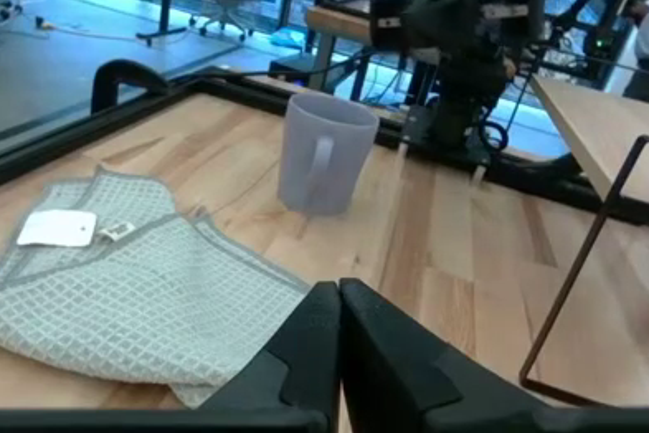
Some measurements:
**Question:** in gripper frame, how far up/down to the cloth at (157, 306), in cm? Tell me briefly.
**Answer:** It's 10.7 centimetres down in the gripper's frame.

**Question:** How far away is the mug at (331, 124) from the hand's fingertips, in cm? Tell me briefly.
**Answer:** The mug at (331, 124) lies roughly 37.7 centimetres from the fingertips.

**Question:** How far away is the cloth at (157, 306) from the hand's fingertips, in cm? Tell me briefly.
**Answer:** The cloth at (157, 306) lies roughly 23.0 centimetres from the fingertips.

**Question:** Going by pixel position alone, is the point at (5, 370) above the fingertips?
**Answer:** No.

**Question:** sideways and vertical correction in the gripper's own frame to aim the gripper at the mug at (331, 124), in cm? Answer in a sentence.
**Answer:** It's 2.8 centimetres right and 3.5 centimetres down in the gripper's frame.

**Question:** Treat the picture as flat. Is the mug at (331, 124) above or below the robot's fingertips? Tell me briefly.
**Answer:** The mug at (331, 124) appears above the robot's fingertips in the picture.

